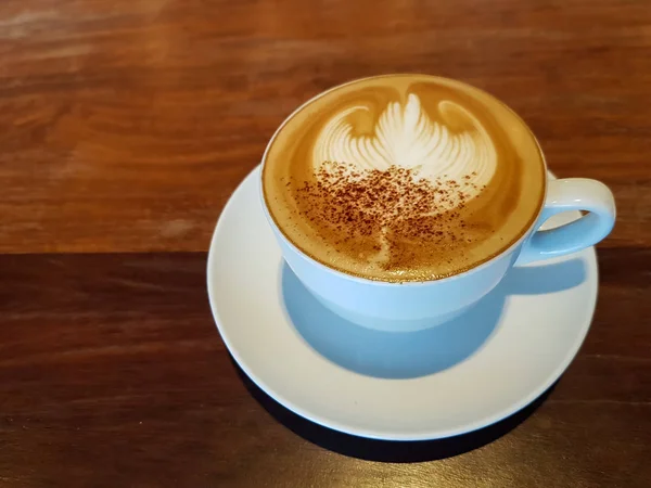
Input: How wide must the gripper open to fit around the cup rim seen at column 404, row 283, in cm? Roughly is fine. Use a full sentence.
Output: To fit around the cup rim seen at column 404, row 283, the fingers should spread 10 centimeters.
Input: How much jaw opening does the white ceramic cup seen at column 466, row 284 require, in cm? Roughly is fine. Use a full sentence.
Output: Width-wise, the white ceramic cup seen at column 466, row 284 comes in at 11 centimeters.
Input: Give an estimate of the distance between the white ceramic cup seen at column 466, row 284 and the cappuccino cup seen at column 416, row 197. I need it in cm. Roughly is fine. Use a full sentence.
Output: The distance separating the white ceramic cup seen at column 466, row 284 and the cappuccino cup seen at column 416, row 197 is roughly 4 centimeters.
Input: Teleop here, how wide is the cappuccino cup seen at column 416, row 197 so I can set the jaws, in cm? Roughly is fine. Use a full sentence.
Output: For the cappuccino cup seen at column 416, row 197, the width is 9 centimeters.
Input: Estimate, in the real 3D scene, the distance from the cup rim seen at column 404, row 283 to the white saucer seen at column 393, row 363. I need it in cm. Roughly is fine. Use a full sentence.
Output: The vector from the cup rim seen at column 404, row 283 to the white saucer seen at column 393, row 363 has a length of 5 centimeters.
